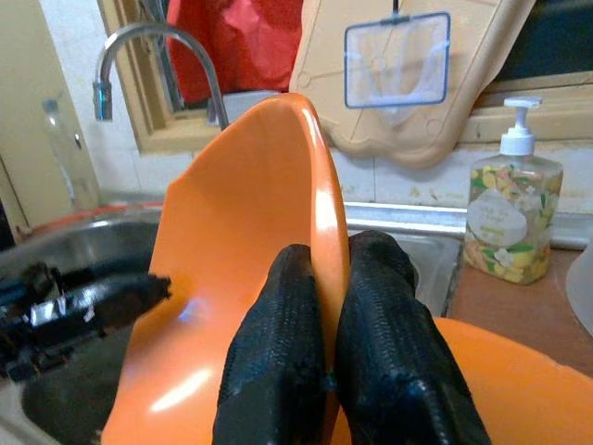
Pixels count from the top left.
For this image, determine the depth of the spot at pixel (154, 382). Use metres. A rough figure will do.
0.22 m
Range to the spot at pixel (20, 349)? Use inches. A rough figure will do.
8 in
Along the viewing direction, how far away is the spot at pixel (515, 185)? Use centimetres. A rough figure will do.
36 cm
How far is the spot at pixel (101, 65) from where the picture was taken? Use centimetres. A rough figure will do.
53 cm
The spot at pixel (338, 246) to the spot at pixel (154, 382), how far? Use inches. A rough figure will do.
8 in
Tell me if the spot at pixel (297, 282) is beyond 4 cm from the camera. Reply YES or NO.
YES
